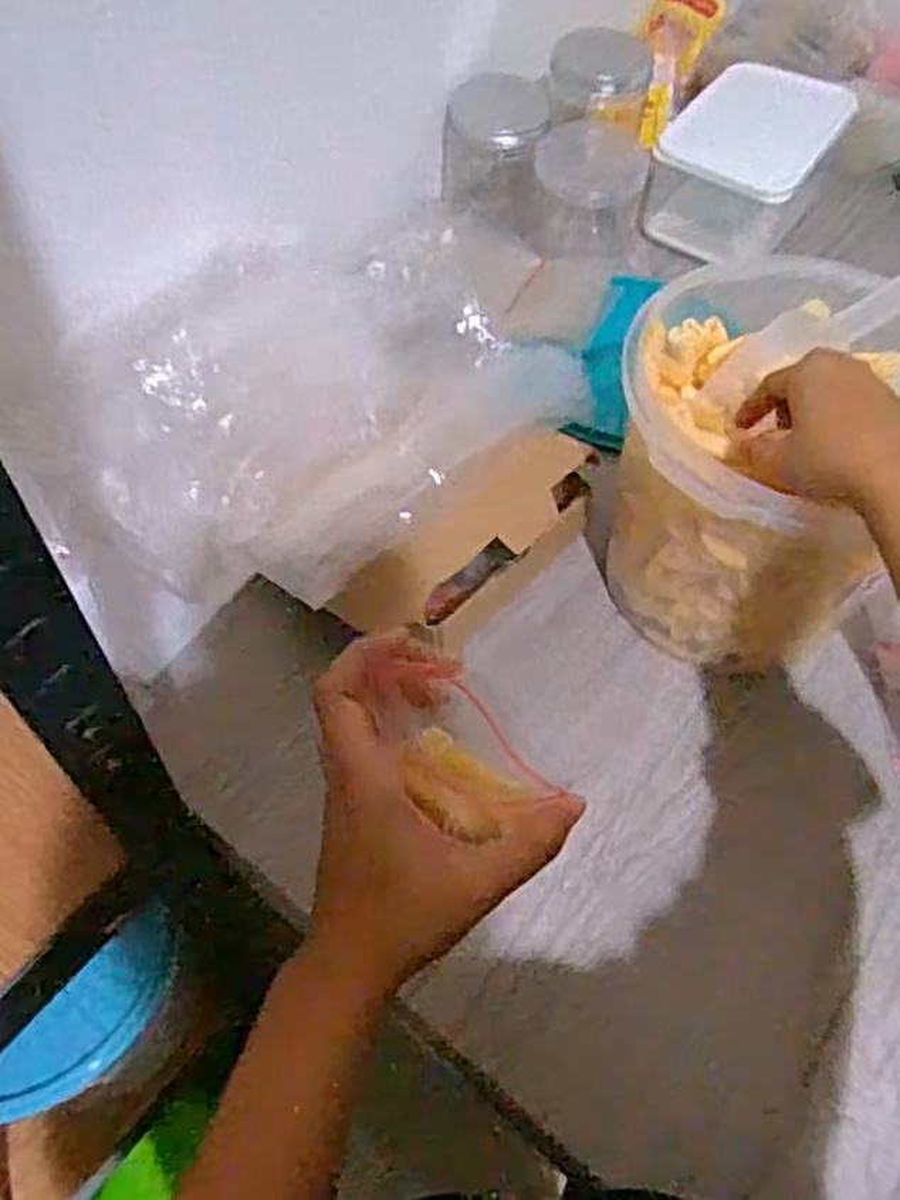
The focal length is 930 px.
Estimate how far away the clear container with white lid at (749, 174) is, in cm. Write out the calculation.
Edge pixels: (784, 70), (691, 259)
True span ≈ 19.4 cm
Apparent span = √((784 − 691)² + (259 − 70)²) = 211 px
Depth = focal length × true span / apparent span = 930 × 19.4 / 211 = 85.5 cm
